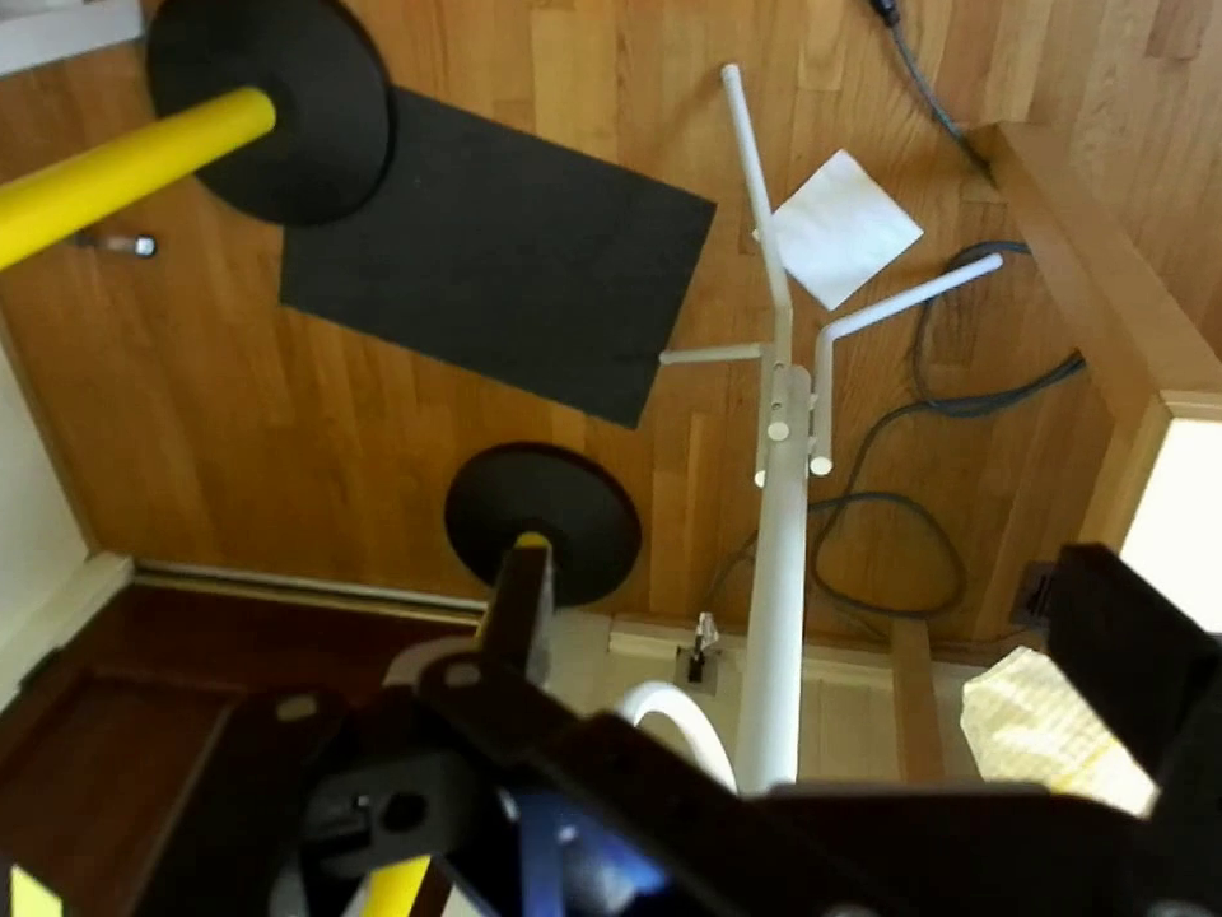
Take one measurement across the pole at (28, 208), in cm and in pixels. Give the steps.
Real span ≈ 6.7 cm
Endpoints: (15, 181), (46, 244)
Span in pixels = √((46 - 15)² + (244 - 181)²) = 70 px
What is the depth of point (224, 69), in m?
1.270
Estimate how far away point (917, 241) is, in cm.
126.2
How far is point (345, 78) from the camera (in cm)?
124.8
